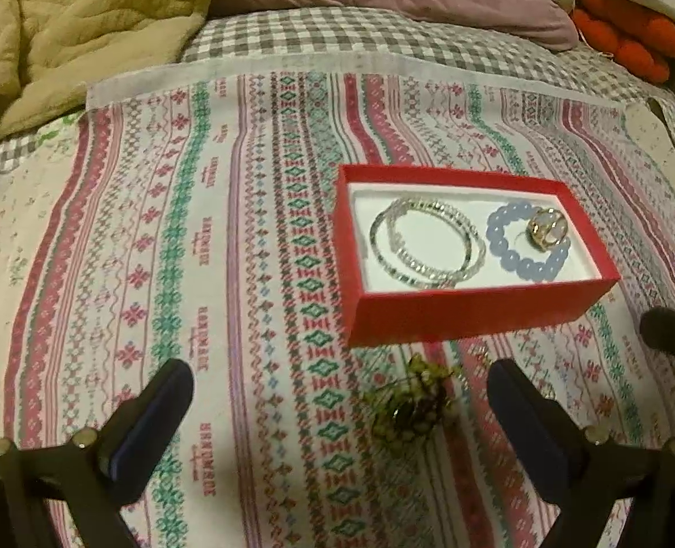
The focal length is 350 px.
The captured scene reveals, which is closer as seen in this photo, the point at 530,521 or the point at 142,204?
the point at 530,521

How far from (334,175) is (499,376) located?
214mm

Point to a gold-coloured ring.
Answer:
[545, 228]

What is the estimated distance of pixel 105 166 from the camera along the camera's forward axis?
0.955 ft

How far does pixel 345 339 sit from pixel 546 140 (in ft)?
1.097

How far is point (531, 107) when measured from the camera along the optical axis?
36.7cm

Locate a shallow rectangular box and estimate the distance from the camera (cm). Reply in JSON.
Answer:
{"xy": [472, 314], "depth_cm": 17.7}

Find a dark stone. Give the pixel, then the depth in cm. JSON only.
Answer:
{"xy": [412, 407], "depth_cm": 16.8}

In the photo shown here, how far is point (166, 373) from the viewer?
97 millimetres

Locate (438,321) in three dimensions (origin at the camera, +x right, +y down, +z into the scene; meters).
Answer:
(0.053, 0.025, 0.178)

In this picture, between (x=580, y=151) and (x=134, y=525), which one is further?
(x=580, y=151)

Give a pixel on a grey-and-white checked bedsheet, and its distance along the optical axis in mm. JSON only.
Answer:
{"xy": [329, 36], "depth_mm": 356}

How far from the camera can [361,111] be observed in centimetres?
34.7

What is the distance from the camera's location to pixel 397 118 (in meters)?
0.350

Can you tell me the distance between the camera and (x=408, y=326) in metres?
0.179

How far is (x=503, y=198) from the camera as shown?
22.4 cm

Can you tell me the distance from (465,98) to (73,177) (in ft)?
1.469

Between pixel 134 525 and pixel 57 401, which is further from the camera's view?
pixel 57 401

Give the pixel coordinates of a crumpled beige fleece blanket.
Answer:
(46,10)

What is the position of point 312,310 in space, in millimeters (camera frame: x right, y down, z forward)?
(-14, 21, 204)

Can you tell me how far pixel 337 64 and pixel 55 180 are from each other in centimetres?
33.8

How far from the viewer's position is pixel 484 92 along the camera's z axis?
352 mm
